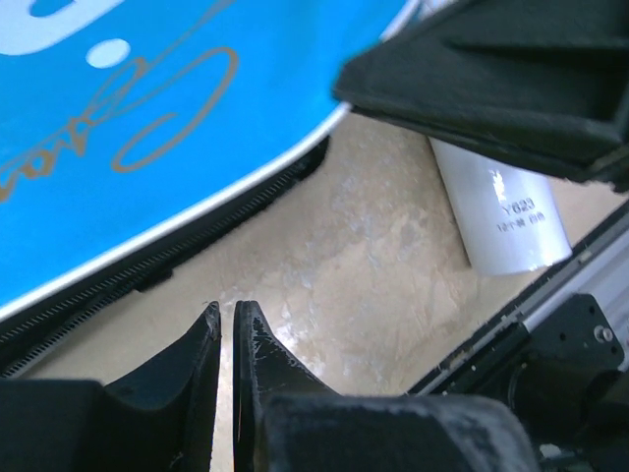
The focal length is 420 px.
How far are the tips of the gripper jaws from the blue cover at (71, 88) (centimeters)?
12.1 cm
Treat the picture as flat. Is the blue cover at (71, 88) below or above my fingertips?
above
